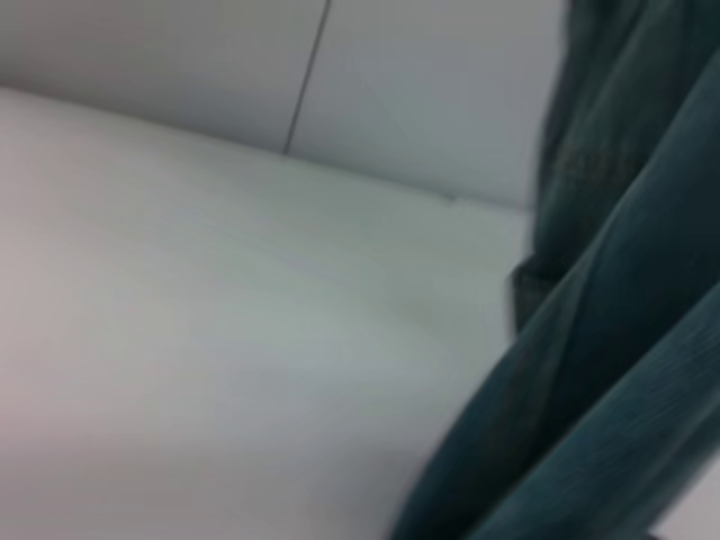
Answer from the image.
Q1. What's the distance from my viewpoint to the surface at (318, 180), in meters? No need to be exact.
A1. The camera is 0.68 meters from the surface at (318, 180).

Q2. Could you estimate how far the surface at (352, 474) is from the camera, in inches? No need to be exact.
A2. I'd say 11 inches.

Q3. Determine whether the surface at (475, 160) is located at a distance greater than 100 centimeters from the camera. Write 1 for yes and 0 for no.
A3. 0

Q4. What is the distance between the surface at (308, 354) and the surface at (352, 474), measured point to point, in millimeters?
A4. ~89 millimeters

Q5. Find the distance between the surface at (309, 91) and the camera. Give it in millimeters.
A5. The camera is 691 millimeters from the surface at (309, 91).

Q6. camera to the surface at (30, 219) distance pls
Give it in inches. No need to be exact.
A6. Around 15 inches.

